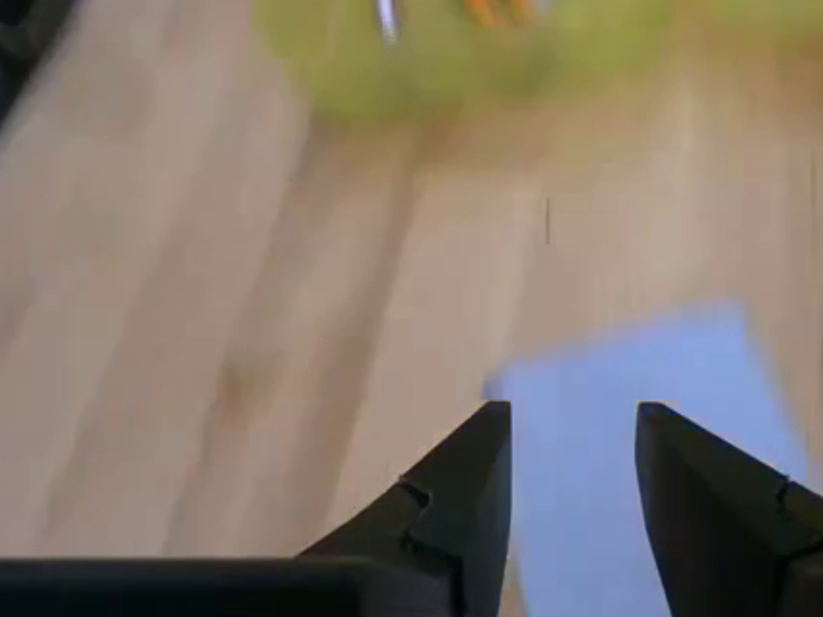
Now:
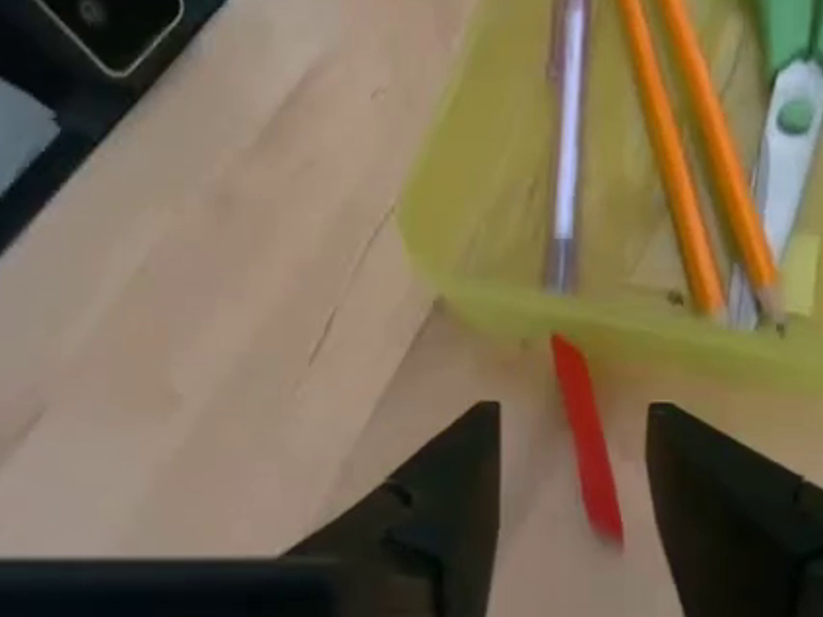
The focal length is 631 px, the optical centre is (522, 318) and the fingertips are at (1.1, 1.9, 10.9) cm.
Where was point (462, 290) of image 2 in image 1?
[331, 78]
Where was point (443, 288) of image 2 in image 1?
[317, 93]
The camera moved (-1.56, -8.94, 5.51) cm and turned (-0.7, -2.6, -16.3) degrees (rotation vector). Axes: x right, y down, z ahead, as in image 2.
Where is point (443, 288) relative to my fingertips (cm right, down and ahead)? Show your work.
In image 1: (317, 93)
Lens distortion: small
Corrected for the turn = (317, 93) rotated by (0.7, 2.6, 16.3) degrees = (418, 43)
Shift in y = 43 - 288 = -245 px
Pixels from centre = 43 - 318 = -275 px
Depth = (focal length * move down - pixels from centre * move ahead) / shift = (631 * (-8.94) - (-275) * 5.51) / (-245) = (-5641.14 - (-1515.25)) / (-245) = -4125.89 / (-245) = 16.8 cm
Right of the camera = (x - centre x) * depth / focal length = (443 - 522) * 16.8 / 631 = -2.1 cm
Down from the camera = (y - centre y) * depth / focal length = (288 - 318) * 16.8 / 631 = -0.8 cm
From the fingertips = (right, down, depth) - fingertips = (-2.1, -0.8, 16.8) - (1.1, 1.9, 10.9) = (-3.2, -2.7, 5.9) cm
Between the fingers? no
